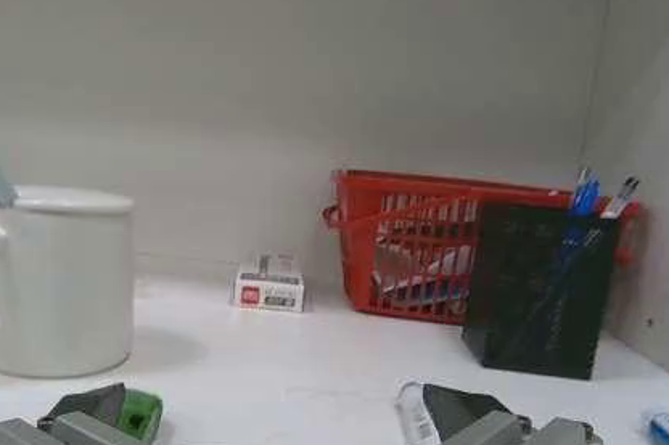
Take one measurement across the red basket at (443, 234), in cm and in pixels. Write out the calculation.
Physical size ≈ 11.9 cm
Edges: (433, 320), (450, 179)
Size in the image = √((450 − 433)² + (320 − 179)²) = 142 px
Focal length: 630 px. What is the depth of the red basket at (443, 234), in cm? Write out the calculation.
Distance = focal length × physical size ÷ size in the image = 630 × 11.9 ÷ 142 = 52.8 cm
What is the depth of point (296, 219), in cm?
68.9
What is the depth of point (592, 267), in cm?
40.2
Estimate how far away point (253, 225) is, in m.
0.69
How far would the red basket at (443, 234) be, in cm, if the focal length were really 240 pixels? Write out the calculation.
Distance = focal length × physical size ÷ size in the image = 240 × 11.9 ÷ 142 = 20.1 cm
